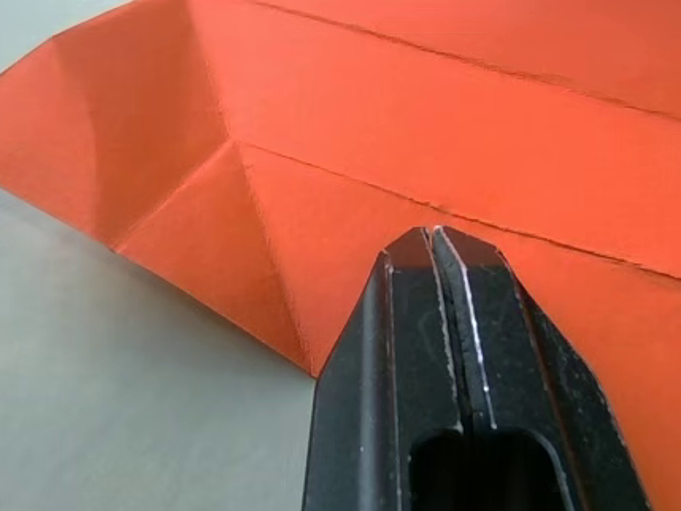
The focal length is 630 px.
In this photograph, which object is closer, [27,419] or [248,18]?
[27,419]

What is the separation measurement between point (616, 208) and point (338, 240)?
1.80 inches

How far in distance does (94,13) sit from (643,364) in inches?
5.21

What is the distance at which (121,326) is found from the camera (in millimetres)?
102

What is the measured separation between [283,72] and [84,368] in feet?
0.21

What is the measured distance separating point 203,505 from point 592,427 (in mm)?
54

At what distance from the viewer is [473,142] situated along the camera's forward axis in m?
0.11

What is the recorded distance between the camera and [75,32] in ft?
0.40

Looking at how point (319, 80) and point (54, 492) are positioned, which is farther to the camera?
point (319, 80)

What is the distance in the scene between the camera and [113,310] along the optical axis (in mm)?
104

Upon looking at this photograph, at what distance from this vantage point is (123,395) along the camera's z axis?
9.7 centimetres

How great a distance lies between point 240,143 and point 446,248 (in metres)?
0.05

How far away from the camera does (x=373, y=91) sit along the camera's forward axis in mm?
116

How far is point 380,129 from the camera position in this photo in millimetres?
112

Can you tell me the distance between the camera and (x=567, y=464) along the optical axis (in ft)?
0.19

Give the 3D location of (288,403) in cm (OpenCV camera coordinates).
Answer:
(-0.8, 2.2, 9.4)

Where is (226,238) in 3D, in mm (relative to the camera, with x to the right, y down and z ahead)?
(-18, -3, 101)

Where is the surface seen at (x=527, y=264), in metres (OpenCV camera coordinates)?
(0.029, 0.001, 0.097)

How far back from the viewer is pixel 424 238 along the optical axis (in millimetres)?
90

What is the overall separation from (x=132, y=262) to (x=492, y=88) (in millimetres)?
71

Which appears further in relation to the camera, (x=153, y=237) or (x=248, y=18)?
(x=248, y=18)
